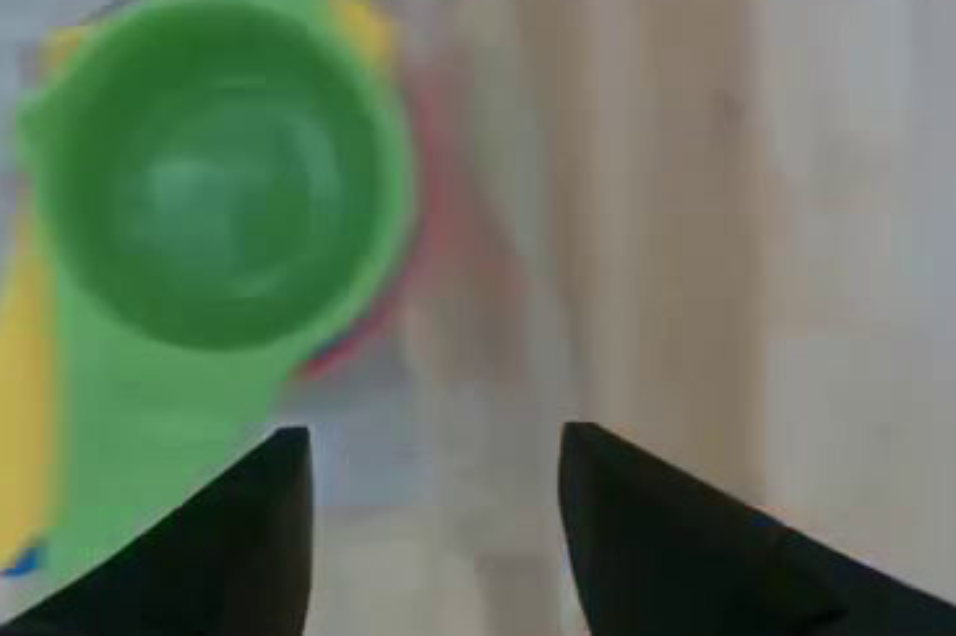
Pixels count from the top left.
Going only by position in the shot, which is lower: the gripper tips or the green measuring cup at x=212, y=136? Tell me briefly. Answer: The gripper tips are lower in the shot.
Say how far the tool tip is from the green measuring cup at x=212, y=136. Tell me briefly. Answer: It measures 92 millimeters.
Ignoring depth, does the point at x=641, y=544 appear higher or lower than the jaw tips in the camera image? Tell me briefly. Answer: The point at x=641, y=544 is lower in the camera image.
